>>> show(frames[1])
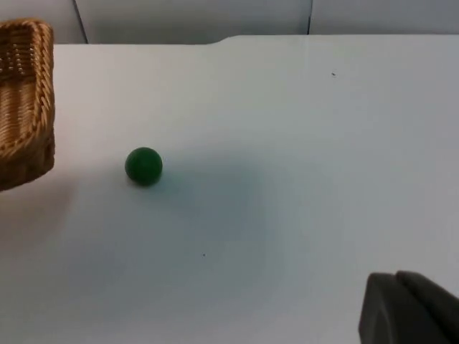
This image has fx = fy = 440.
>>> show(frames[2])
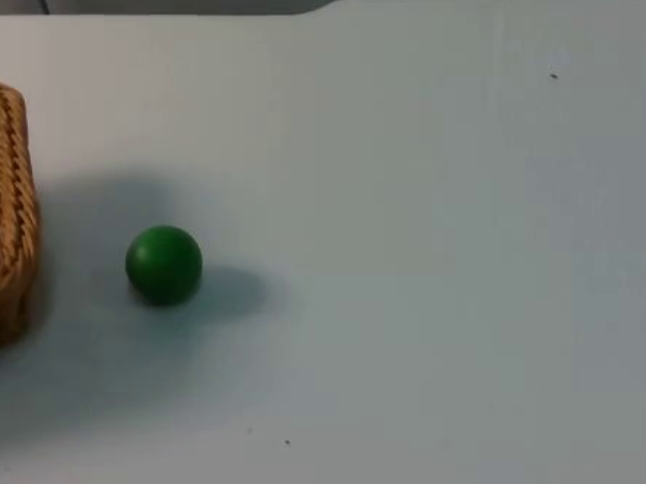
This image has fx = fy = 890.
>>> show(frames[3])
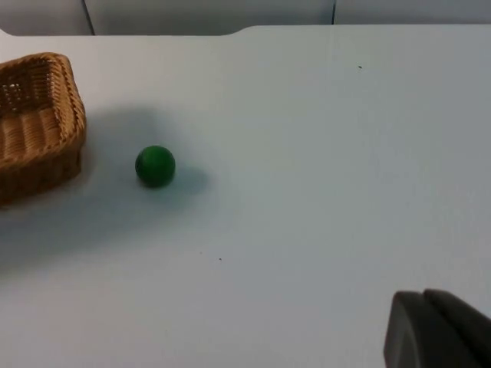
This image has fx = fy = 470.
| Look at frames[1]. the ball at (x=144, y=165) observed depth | 508 millimeters |
